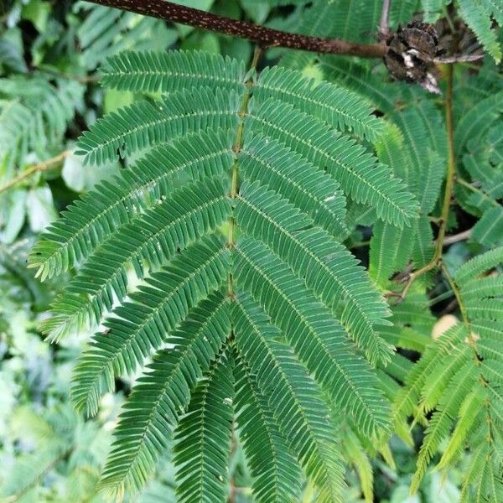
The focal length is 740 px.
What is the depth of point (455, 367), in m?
0.240
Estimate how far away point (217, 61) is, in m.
0.241
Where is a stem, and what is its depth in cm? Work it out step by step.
Pixel: (235, 153)
Edges: (229, 294), (257, 46)
Size in pixels = √((257 - 229)² + (294 - 46)²) = 250 px
Physical size ≈ 7.6 cm
Distance = focal length × physical size / size in pixels = 740 × 7.6 / 250 = 22.5 cm
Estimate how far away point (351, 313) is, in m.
0.208
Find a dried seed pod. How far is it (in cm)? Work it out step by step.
Pixel: (413, 54)
Edges: (411, 23), (417, 83)
Size in pixels = √((417 - 411)² + (83 - 23)²) = 60 px
Physical size ≈ 2.2 cm
Distance = focal length × physical size / size in pixels = 740 × 2.2 / 60 = 27.1 cm
